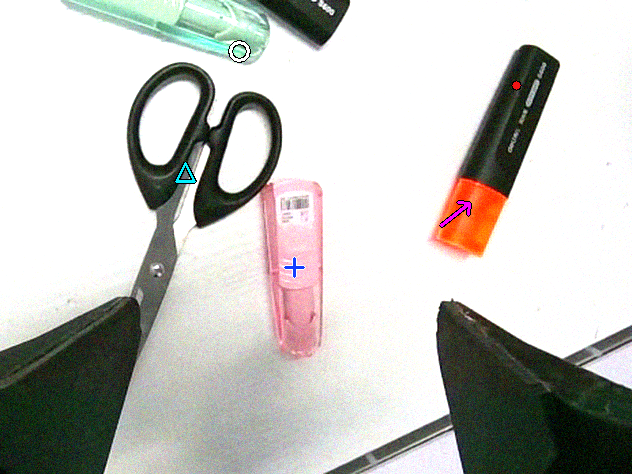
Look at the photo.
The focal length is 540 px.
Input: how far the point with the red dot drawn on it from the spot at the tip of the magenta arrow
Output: 6.2 centimeters.
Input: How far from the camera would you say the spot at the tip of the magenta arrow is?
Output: 26.0 centimeters.
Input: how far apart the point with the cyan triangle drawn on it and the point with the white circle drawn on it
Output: 5.5 centimeters.
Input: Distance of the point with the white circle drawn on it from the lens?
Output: 22.5 centimeters.
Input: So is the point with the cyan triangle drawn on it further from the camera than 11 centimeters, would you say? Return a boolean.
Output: True
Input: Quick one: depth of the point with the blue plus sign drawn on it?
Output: 24.1 centimeters.
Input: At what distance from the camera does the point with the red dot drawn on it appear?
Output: 26.2 centimeters.
